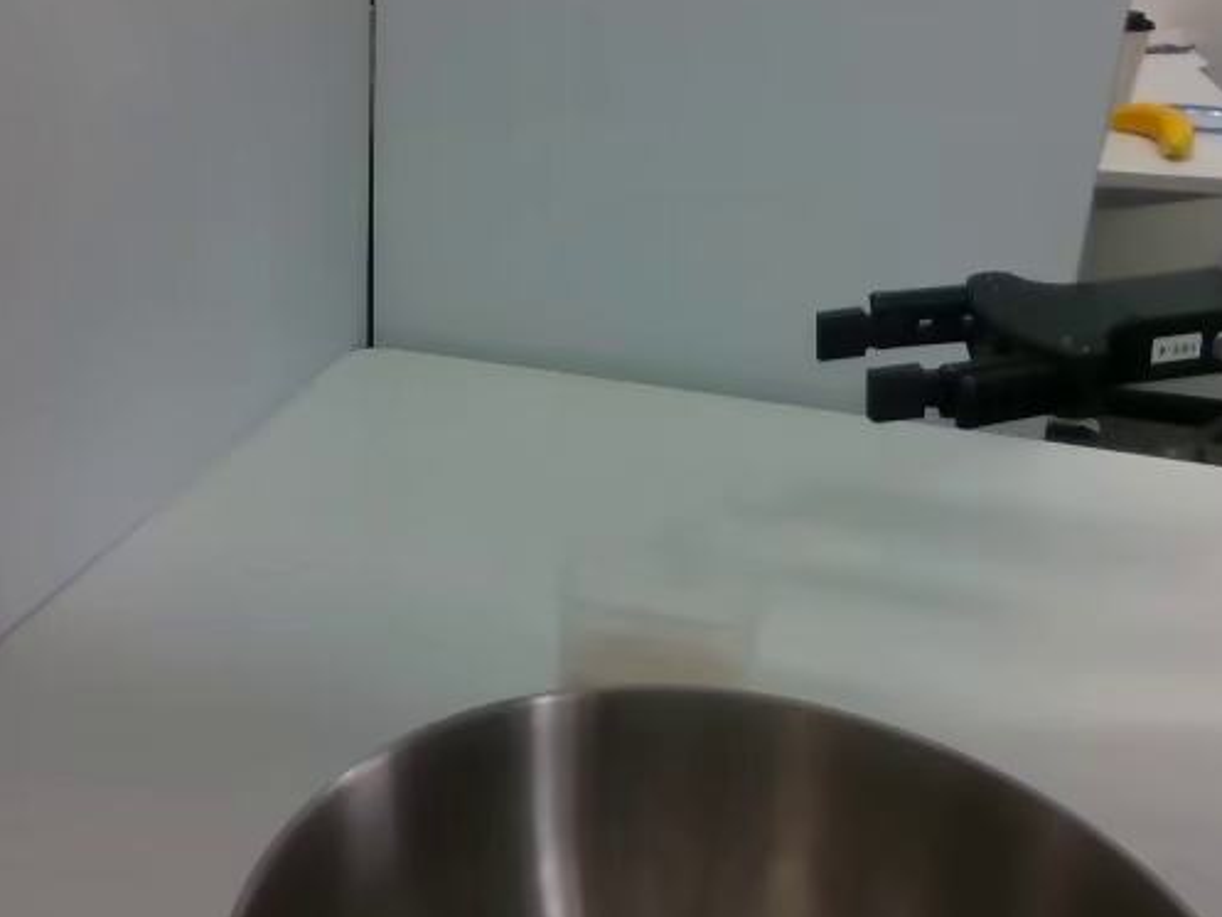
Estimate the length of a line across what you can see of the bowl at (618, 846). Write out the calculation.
Actual size ≈ 20.0 cm
Opposite edges: (271, 848), (1115, 848)
Size in pixels = 1115 − 271 = 844 px
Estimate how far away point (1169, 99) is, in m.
1.966
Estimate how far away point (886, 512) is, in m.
0.721
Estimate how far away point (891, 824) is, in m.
0.395
